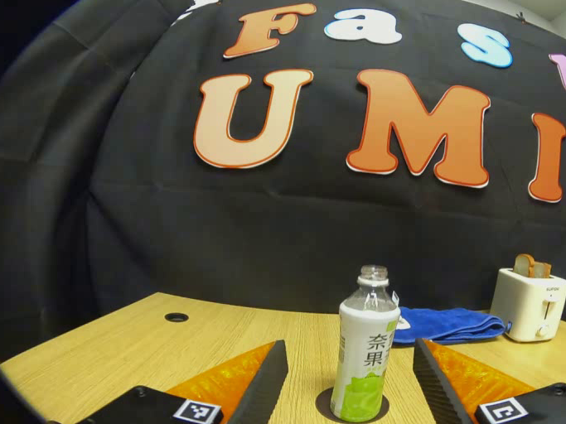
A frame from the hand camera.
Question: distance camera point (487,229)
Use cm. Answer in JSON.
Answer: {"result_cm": 49.0}

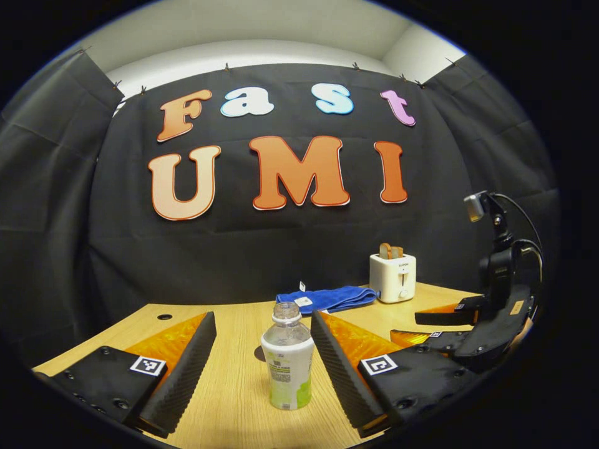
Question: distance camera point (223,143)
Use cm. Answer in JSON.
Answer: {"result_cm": 66.0}

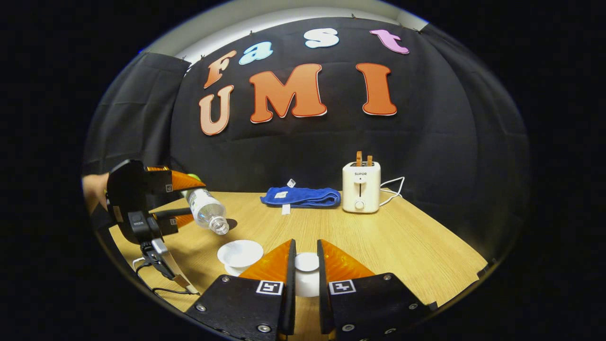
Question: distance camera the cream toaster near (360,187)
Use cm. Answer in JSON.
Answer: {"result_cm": 42.7}

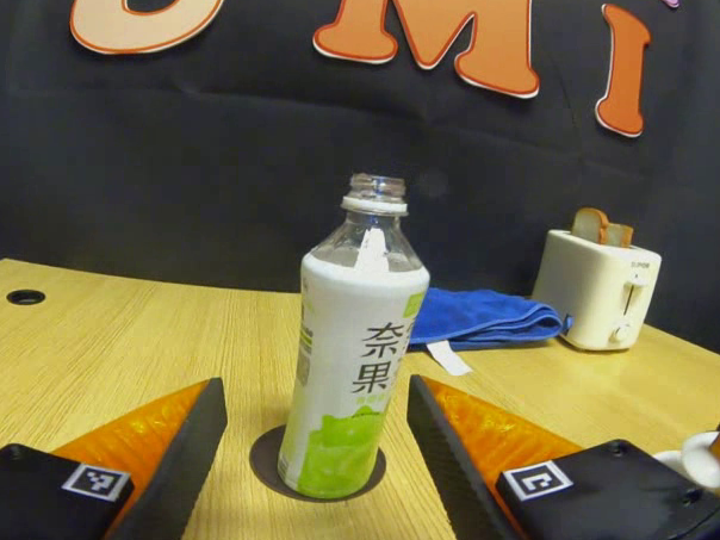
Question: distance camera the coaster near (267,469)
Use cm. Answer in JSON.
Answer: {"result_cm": 21.1}

